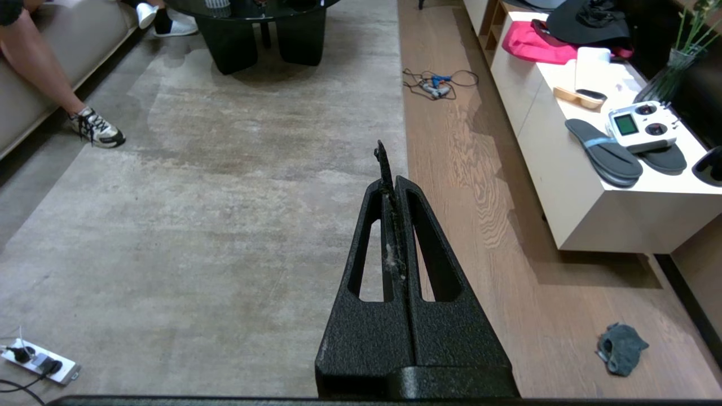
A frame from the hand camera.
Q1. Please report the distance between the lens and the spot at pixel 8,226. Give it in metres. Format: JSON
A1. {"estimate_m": 1.31}

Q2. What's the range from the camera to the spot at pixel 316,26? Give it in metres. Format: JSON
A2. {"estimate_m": 1.89}

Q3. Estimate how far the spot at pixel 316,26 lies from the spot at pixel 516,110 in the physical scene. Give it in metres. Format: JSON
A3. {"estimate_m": 1.10}

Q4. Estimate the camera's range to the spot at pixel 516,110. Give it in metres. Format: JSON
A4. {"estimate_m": 1.59}

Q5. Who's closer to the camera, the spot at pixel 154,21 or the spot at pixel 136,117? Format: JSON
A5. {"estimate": "spot at pixel 136,117"}

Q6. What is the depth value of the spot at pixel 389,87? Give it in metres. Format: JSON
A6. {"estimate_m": 1.95}

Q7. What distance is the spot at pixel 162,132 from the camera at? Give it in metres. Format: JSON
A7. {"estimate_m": 1.66}

